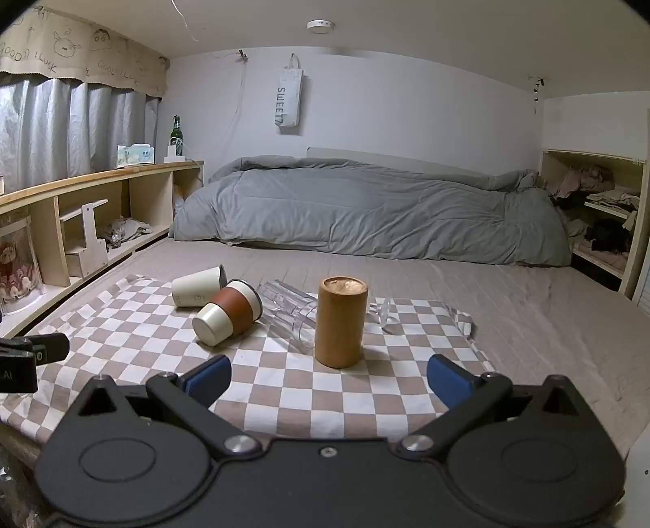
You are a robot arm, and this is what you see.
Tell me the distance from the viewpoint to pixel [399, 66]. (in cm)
about 126.0 cm
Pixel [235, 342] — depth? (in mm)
about 470 mm
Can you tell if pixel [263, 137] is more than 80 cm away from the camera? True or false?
true
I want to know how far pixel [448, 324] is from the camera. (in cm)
about 57.2 cm
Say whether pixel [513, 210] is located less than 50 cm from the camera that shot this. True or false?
false
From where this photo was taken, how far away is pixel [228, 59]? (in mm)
about 1216 mm
